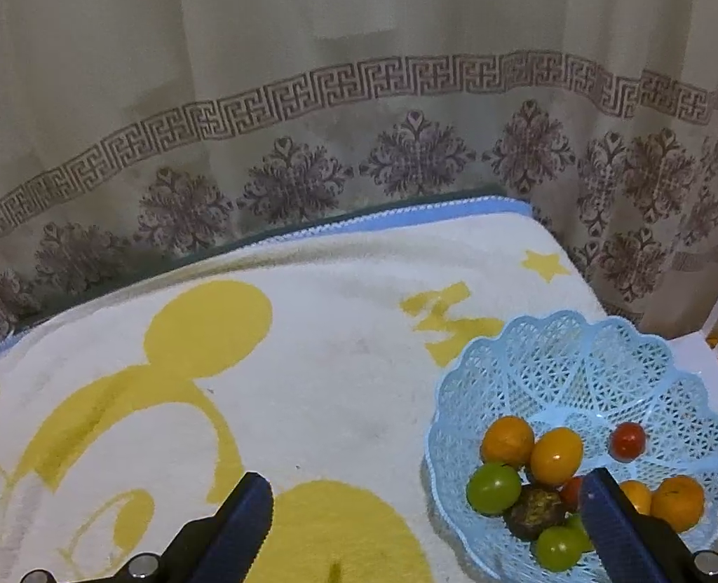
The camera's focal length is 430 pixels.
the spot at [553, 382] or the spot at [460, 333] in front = spot at [553, 382]
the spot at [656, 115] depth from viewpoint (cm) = 42.2
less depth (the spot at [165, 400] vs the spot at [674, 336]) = spot at [165, 400]
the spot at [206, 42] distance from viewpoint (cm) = 38.4
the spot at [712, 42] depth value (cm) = 32.0
